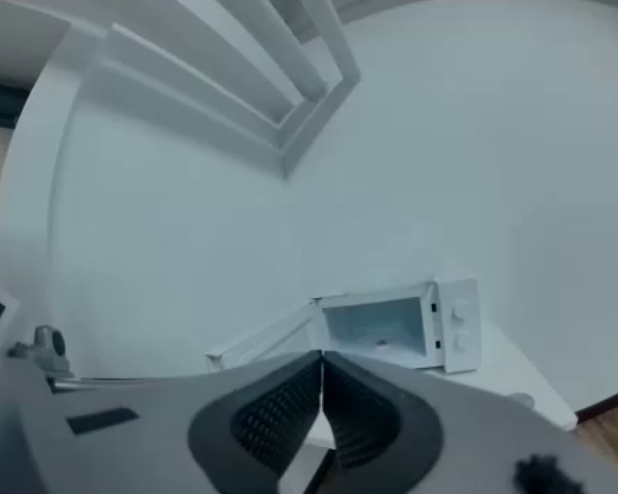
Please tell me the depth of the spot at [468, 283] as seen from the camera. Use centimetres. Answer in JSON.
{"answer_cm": 41.0}

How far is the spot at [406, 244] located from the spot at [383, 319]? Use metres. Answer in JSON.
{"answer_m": 0.326}

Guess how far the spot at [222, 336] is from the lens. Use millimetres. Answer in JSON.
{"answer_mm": 608}

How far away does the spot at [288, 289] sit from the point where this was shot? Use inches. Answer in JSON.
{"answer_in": 37.8}

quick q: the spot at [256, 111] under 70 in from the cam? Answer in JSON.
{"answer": true}

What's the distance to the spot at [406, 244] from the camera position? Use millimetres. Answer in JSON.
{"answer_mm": 833}

